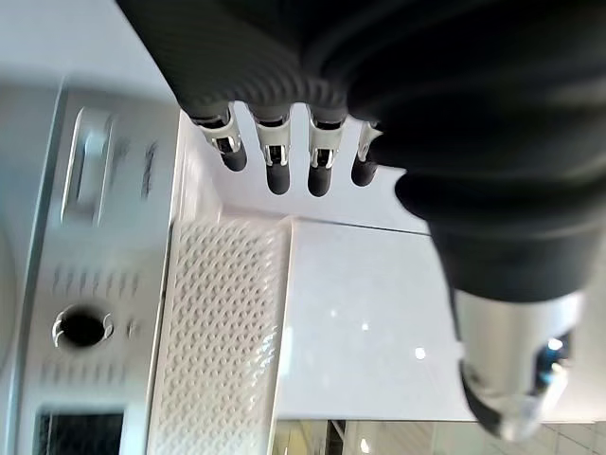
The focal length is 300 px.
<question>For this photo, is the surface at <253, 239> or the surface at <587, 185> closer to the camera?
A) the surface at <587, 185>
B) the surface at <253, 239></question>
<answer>A) the surface at <587, 185></answer>
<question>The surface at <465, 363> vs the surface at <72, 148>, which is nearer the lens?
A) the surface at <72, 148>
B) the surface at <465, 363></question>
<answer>B) the surface at <465, 363></answer>
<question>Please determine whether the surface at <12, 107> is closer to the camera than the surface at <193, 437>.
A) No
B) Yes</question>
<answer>B) Yes</answer>
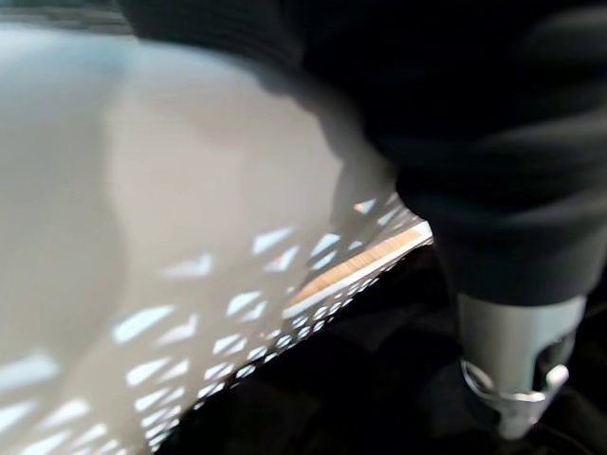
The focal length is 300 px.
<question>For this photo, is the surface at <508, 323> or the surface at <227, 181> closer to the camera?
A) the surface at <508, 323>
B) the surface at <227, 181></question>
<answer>B) the surface at <227, 181></answer>
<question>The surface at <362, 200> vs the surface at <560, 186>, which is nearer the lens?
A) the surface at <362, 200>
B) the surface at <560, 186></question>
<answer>B) the surface at <560, 186></answer>
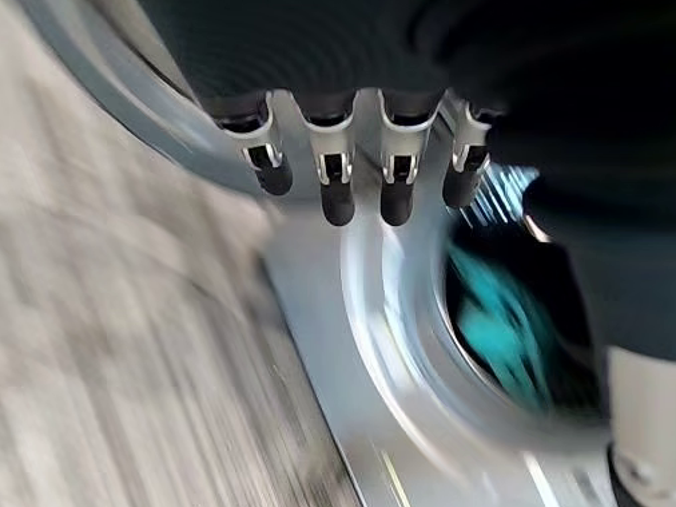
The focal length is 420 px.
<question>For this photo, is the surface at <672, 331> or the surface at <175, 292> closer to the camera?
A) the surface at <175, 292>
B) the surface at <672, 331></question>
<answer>B) the surface at <672, 331></answer>
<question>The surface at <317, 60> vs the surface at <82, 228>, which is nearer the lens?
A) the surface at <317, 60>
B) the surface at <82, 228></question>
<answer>A) the surface at <317, 60></answer>
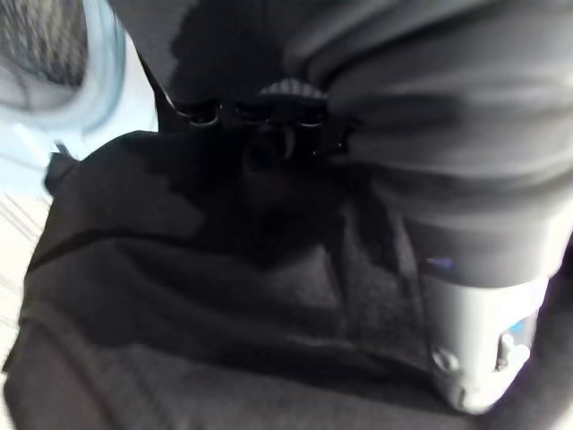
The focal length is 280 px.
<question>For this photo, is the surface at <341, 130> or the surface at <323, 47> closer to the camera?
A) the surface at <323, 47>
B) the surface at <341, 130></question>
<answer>A) the surface at <323, 47></answer>
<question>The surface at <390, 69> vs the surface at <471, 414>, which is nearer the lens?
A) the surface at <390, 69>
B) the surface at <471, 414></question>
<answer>A) the surface at <390, 69></answer>
